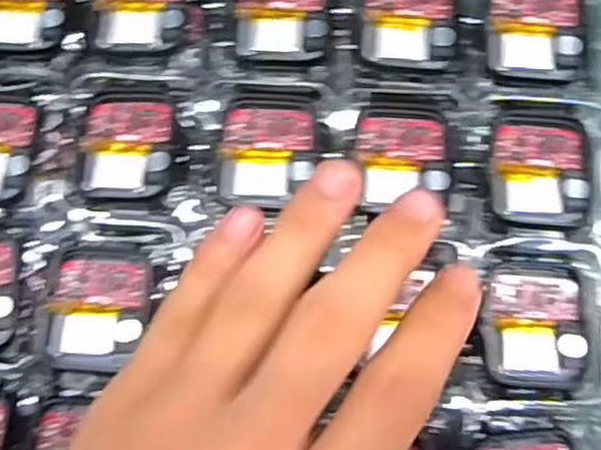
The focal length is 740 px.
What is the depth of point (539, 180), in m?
0.267
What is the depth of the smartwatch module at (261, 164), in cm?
27.3
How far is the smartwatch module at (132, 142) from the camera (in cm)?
27.5
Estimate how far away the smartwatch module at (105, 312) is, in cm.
26.5
